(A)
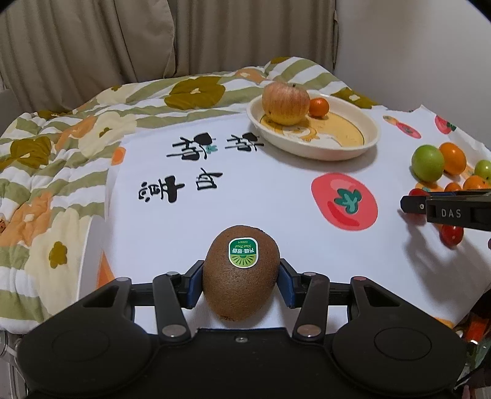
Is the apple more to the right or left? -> Right
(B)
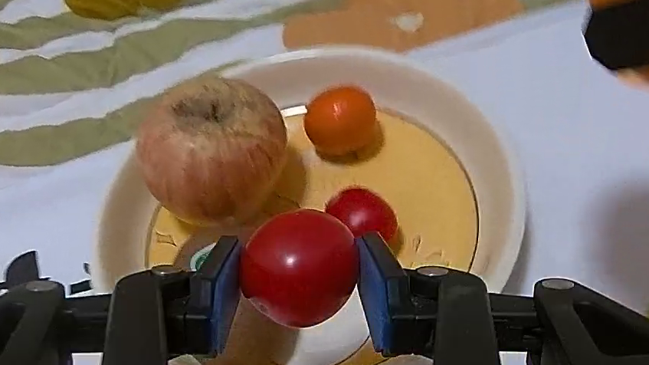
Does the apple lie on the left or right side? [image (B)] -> Left
